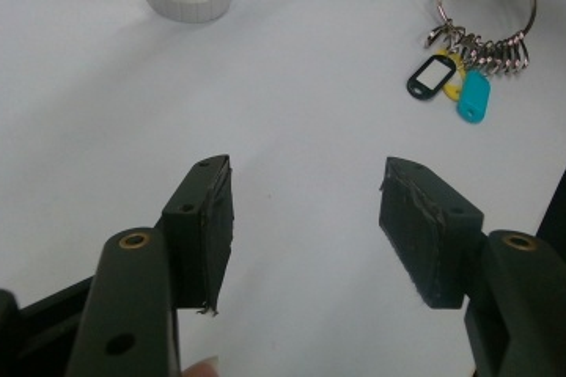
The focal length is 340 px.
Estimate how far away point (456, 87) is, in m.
0.248
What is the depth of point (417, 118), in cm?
23.3
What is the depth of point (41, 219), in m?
0.164
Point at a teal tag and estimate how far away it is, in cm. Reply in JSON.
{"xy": [472, 106], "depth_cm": 23.9}
